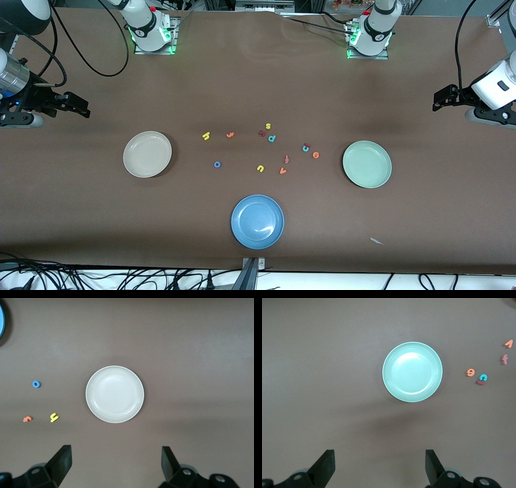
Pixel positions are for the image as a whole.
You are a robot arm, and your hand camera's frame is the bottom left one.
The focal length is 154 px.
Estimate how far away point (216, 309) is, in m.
0.50
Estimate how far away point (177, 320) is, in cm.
50.4
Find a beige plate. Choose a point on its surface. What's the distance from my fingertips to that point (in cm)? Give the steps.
Where the fingertips would meet: pixel (117, 449), depth ≈ 16.4 cm
Beige plate: pixel (115, 394), depth ≈ 54.2 cm
Forward = object depth − fingertip depth = 54.2 − 16.4 = 37.8 cm
Right of the fingertips ≈ -3.5 cm
Down from the fingertips ≈ -5.7 cm
Total distance = √(forward² + right² + down²) = √(37.8² + (-3.5)² + (-5.7)²) = 38.4 cm
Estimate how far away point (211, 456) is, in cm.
57.1
